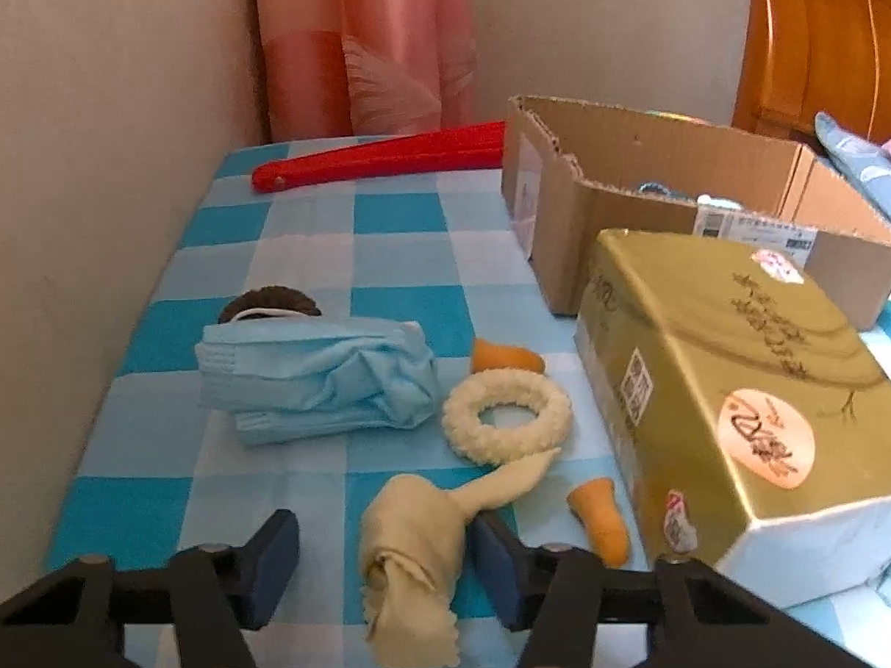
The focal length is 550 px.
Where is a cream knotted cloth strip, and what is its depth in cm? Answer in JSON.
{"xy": [415, 524], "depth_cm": 14.3}
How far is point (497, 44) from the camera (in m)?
0.94
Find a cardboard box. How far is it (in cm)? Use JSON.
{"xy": [775, 458], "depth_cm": 10.9}
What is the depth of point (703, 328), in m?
0.14
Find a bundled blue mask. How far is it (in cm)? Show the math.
Position in the image: (292, 378)
Opposite edges: (201, 387), (435, 363)
Span in the image = √((435 - 201)² + (387 - 363)²) = 235 px
True span ≈ 8.2 cm
Distance = focal length × true span / span in the image = 550 × 8.2 / 235 = 19.2 cm
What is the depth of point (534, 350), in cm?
23.3
